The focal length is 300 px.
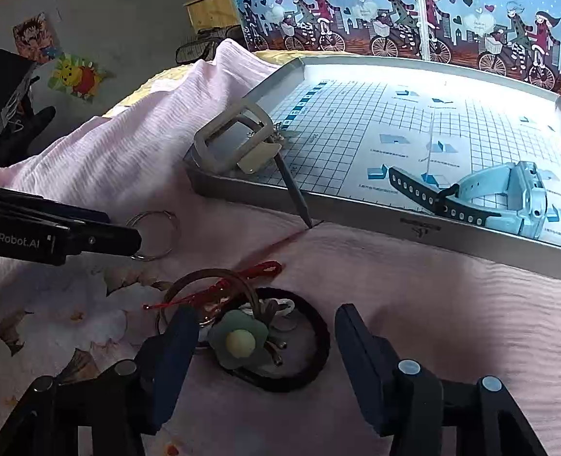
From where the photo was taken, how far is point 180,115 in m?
0.340

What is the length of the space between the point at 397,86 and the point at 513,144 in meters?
0.155

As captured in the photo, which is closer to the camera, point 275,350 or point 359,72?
point 275,350

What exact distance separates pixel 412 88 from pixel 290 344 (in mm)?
313

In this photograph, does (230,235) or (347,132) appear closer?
(230,235)

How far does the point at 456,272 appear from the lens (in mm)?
144

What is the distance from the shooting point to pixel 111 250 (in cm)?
16.1

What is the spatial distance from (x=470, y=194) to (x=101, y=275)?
252mm

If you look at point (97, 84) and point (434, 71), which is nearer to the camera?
point (434, 71)

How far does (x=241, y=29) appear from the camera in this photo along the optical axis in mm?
1144

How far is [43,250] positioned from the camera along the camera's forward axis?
0.106 metres

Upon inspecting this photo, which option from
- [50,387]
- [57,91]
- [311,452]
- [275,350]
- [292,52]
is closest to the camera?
[50,387]

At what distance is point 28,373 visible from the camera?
0.319 feet

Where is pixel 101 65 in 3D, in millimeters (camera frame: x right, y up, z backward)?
(-1206, 1128, -1539)

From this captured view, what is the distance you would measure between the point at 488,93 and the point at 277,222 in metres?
0.295

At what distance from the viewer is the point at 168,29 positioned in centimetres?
181.5

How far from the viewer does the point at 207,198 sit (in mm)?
232

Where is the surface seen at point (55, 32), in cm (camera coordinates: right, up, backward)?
(-141.1, 127.0, -116.9)

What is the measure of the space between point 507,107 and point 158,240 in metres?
0.383

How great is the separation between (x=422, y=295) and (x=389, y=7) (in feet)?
3.117

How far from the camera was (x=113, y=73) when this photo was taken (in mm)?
1635

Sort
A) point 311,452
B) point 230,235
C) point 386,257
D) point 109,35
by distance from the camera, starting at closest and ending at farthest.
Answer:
point 311,452, point 386,257, point 230,235, point 109,35

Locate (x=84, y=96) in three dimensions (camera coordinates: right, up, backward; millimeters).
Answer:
(-1297, 894, -1532)
